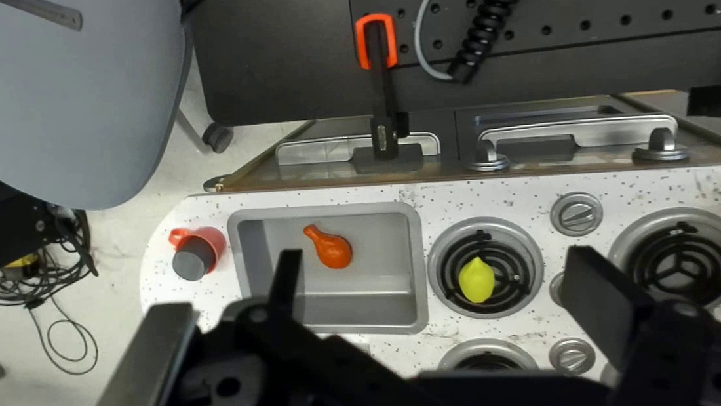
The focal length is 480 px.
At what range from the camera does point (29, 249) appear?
117.6 cm

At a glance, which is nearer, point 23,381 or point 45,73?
point 45,73

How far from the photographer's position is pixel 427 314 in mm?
605

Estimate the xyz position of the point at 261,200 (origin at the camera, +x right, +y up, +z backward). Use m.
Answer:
(-0.125, 0.003, -0.601)

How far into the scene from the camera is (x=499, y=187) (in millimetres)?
539

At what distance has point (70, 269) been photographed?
1367 mm

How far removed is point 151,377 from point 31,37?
0.76m

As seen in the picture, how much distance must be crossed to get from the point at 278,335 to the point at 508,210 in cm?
47.9

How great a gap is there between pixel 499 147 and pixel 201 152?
746mm

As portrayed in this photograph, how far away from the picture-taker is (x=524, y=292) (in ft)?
1.83

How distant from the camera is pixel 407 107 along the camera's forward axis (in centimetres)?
37.3

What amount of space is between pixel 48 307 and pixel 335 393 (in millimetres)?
1698

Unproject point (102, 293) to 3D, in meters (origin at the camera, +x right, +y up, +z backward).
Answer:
(-0.754, -0.265, -1.393)

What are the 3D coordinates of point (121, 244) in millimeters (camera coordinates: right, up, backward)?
(-658, -114, -1314)

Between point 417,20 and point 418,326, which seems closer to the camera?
point 417,20

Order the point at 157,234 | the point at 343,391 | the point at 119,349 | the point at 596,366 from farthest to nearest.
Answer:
the point at 119,349 > the point at 157,234 > the point at 596,366 > the point at 343,391

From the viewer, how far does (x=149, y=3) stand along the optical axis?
65.4 cm

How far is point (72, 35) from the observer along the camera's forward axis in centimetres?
66.8

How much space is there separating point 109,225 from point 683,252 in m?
1.29

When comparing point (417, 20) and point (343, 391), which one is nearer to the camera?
point (343, 391)

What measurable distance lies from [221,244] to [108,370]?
1181 millimetres

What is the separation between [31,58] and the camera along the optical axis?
67.6 cm

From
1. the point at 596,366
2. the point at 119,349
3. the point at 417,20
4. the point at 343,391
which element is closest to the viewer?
the point at 343,391
